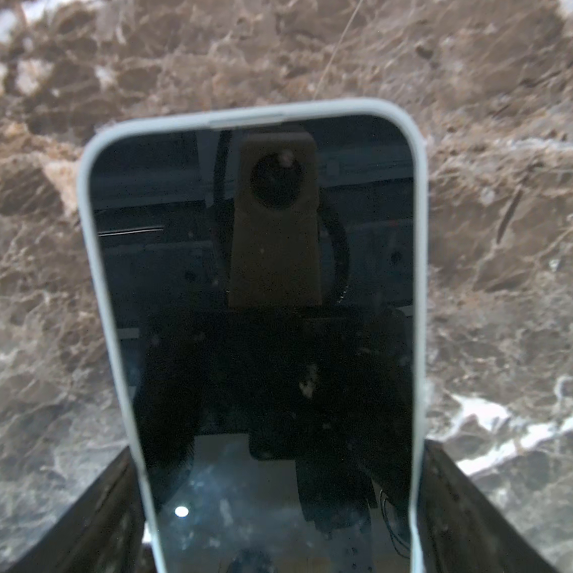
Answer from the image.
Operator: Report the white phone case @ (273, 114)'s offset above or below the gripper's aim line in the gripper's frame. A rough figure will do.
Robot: Up: 8 cm
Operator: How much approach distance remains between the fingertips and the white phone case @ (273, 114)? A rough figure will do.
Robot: 5 cm
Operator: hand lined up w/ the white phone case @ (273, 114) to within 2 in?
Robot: No
